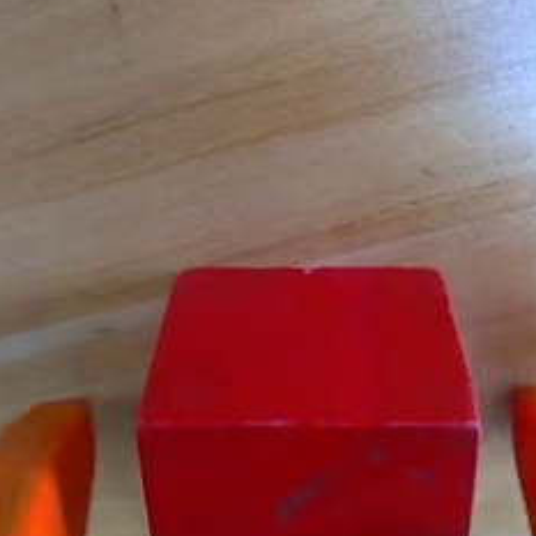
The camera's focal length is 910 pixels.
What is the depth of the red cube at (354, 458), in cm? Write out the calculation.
Physical size ≈ 3.9 cm
Endpoints: (141, 458), (477, 458)
Apparent size = 477 - 141 = 336 px
Distance = focal length * physical size / apparent size = 910 * 3.9 / 336 = 10.6 cm
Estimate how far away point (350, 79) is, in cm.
12.2
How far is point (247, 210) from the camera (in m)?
0.133
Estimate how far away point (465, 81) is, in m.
0.121
